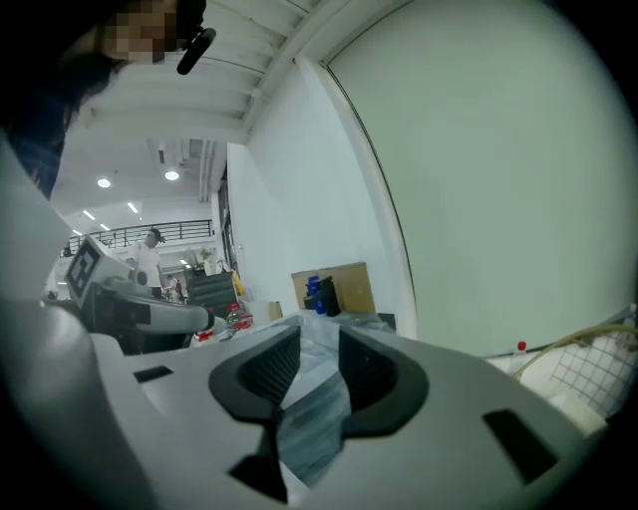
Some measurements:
* **more distant of point <340, 280> / point <370, 315>:** point <340, 280>
* **farther one between point <391, 142> and point <268, 155>:** point <268, 155>
* **depth at point <380, 195> (metres):** 0.582
* **point <432, 208> depth (from camera) (metres):** 0.498
* **camera depth of point <403, 333> (metres):** 0.508
* **point <380, 195> ↔ point <403, 333> distance (metres):** 0.568
